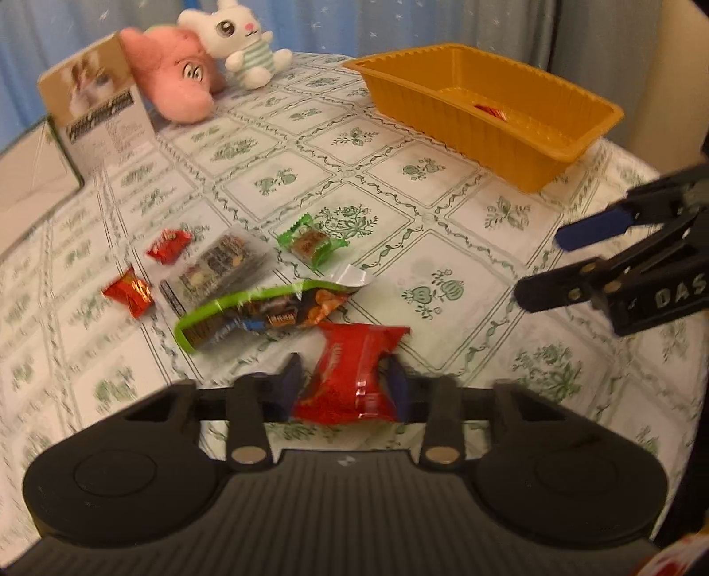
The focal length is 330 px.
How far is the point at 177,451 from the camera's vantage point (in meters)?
0.057

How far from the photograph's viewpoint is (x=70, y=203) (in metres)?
0.324

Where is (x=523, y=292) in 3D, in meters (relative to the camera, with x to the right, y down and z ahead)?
(0.091, 0.006, 0.153)

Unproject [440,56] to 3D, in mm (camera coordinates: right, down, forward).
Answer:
(131, -311, 371)

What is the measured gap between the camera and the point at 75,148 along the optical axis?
320 mm

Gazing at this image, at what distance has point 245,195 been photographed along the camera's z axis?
277 mm

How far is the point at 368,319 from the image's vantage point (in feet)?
0.633

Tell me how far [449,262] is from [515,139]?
110 millimetres

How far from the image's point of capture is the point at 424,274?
0.209 metres

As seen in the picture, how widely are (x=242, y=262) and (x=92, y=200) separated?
0.285 meters

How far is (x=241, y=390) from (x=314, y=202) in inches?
7.73

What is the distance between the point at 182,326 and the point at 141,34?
1.536 feet

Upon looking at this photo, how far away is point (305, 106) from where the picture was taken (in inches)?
15.00

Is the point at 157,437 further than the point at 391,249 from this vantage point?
No

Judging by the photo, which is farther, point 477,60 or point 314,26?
point 314,26

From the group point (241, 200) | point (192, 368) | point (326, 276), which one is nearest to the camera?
point (192, 368)

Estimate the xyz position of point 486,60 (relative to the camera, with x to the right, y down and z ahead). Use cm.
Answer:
(19.2, -30.1, 35.1)

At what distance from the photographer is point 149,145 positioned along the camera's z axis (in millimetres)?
380

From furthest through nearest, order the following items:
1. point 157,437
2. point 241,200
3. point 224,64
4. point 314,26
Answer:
point 314,26, point 224,64, point 241,200, point 157,437

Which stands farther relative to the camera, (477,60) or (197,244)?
(477,60)

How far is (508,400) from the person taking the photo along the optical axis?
0.079 metres

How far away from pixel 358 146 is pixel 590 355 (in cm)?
27.1

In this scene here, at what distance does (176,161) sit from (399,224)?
0.272m
